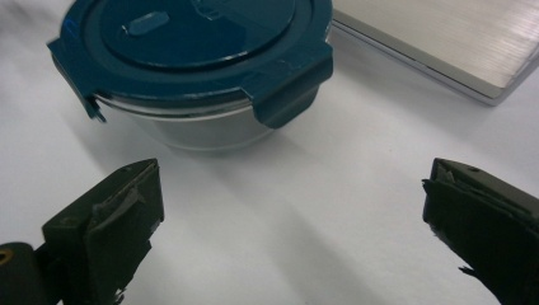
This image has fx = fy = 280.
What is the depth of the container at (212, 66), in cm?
13.2
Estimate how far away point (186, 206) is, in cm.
16.4
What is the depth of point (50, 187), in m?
0.174
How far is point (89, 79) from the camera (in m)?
0.123
